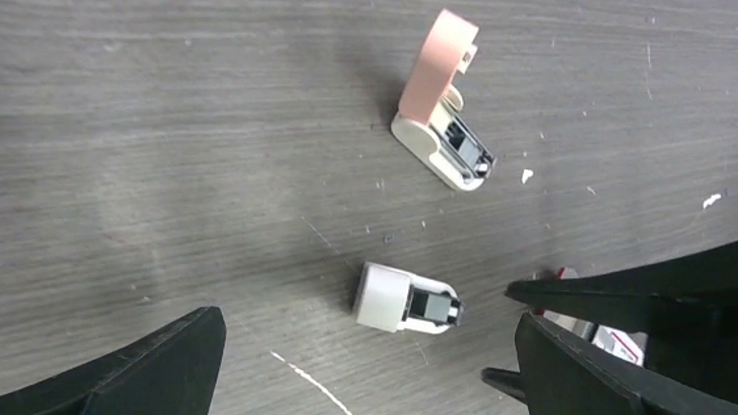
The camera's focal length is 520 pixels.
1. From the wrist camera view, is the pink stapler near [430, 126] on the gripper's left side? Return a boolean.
False
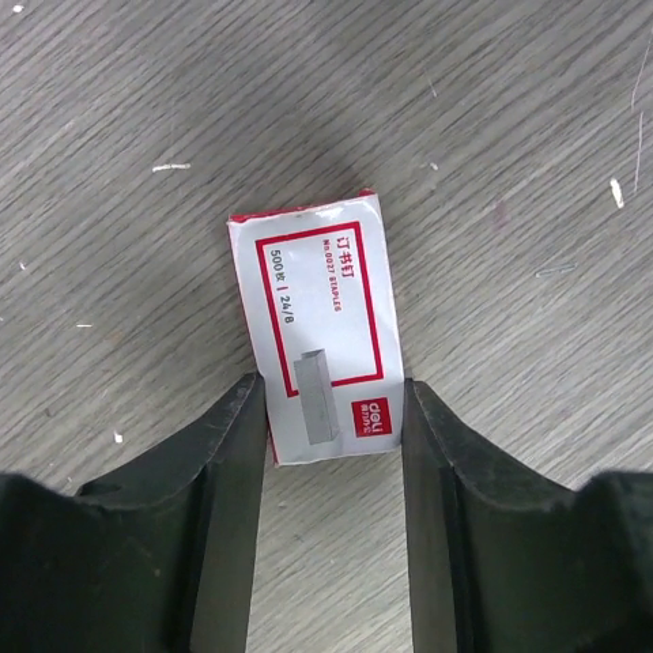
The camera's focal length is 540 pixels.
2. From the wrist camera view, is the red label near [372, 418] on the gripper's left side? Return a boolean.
False
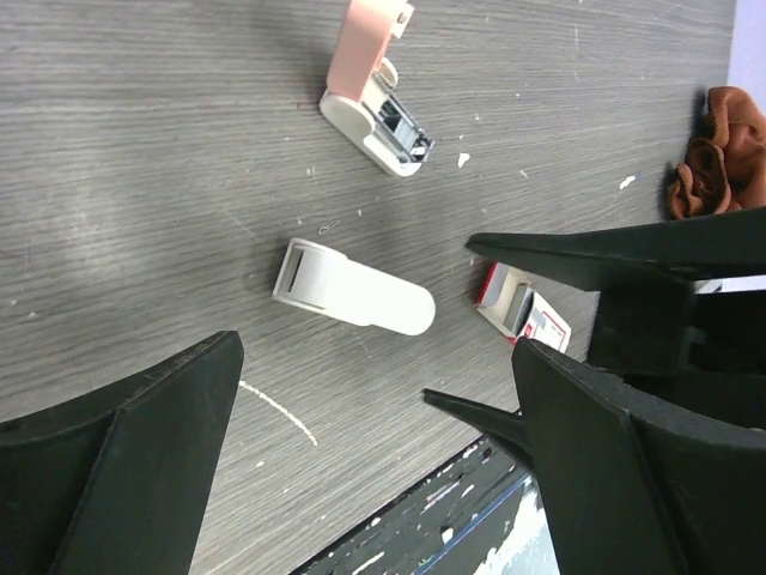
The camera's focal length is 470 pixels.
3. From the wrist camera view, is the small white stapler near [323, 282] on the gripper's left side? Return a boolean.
True
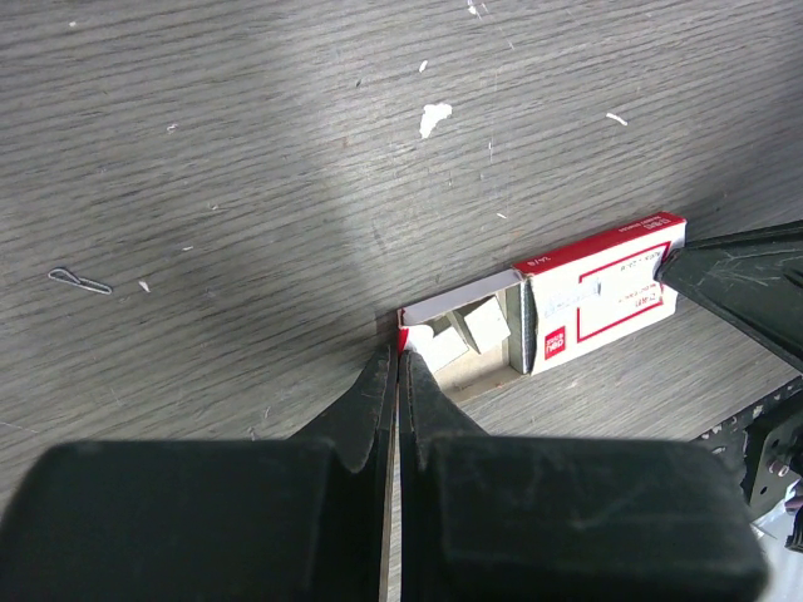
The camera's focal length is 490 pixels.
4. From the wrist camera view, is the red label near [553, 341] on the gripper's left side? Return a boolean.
False
